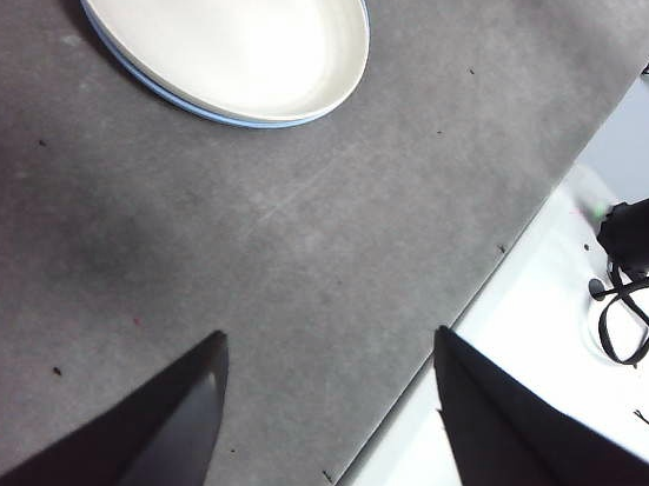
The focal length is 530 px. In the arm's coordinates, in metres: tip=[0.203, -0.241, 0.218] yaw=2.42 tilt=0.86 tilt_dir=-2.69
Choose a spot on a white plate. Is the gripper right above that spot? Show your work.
White plate: pixel (244, 24)
Where the gripper would land: (185, 408)
Gap right in the image ≈ 0.010 m
Gap up in the image ≈ 0.252 m
Image right, in the arm's axes = (cos(yaw), sin(yaw)) = (cos(2.42), sin(2.42)) = (-0.751, 0.661)
Image up, in the arm's axes = (-sin(yaw), cos(yaw)) = (-0.661, -0.751)
Move = gap right × image right + gap up × image up = 0.010 × (-0.751, 0.661) + 0.252 × (-0.661, -0.751) = (-0.174, -0.183) m
Goal = tip + move = (0.203, -0.241) + (-0.174, -0.183) = (0.029, -0.424) m
Length of the move = √((-0.174)² + (-0.183)²) = 0.253 m
Lined up (within 0.02 m)? 0.253 ≥ 0.02, so no
